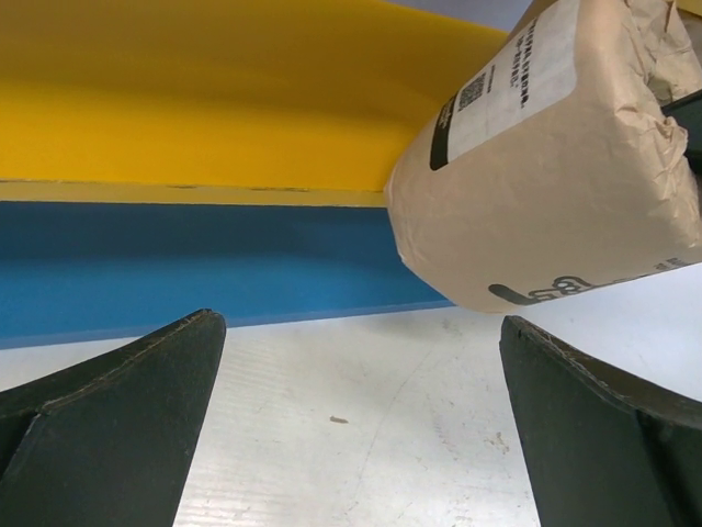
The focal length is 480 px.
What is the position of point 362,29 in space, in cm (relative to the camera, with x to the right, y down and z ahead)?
(0.8, -16.1, 32.6)

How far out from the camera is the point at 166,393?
0.113 m

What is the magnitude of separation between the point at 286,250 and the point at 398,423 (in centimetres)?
15.2

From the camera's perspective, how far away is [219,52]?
0.264 meters

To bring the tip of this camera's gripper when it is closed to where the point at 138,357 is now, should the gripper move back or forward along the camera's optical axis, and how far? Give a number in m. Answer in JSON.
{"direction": "back", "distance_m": 0.046}

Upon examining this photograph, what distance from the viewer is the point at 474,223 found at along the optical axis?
0.631 feet

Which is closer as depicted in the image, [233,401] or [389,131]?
[389,131]

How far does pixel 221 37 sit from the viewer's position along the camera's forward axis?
0.889 feet

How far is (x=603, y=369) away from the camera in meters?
0.095

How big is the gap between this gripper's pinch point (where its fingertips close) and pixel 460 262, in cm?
8.0

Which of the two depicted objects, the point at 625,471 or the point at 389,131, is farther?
the point at 389,131

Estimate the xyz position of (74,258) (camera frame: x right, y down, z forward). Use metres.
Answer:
(-0.176, -0.003, 0.311)

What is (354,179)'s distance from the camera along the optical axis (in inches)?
9.65

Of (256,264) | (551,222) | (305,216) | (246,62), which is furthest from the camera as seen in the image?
(305,216)

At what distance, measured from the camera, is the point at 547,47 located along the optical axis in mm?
163

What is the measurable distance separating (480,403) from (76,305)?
28.7cm

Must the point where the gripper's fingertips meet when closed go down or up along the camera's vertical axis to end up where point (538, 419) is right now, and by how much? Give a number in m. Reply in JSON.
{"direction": "down", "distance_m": 0.019}

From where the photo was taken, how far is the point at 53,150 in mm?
195

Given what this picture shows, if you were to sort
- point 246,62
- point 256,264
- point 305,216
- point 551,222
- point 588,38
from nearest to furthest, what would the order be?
point 588,38
point 551,222
point 246,62
point 256,264
point 305,216

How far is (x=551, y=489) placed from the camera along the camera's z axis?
4.06 inches

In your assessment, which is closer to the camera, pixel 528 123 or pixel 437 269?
pixel 528 123

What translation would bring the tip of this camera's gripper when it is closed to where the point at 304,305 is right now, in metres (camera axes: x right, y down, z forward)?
(-0.036, 0.012, 0.197)

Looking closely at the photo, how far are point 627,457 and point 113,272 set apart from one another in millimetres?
314

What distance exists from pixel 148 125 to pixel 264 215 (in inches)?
6.49

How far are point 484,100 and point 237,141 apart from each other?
11.7 centimetres

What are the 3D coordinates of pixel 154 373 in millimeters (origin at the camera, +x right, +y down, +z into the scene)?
(-43, 24, 107)

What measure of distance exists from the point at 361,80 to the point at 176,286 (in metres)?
0.180
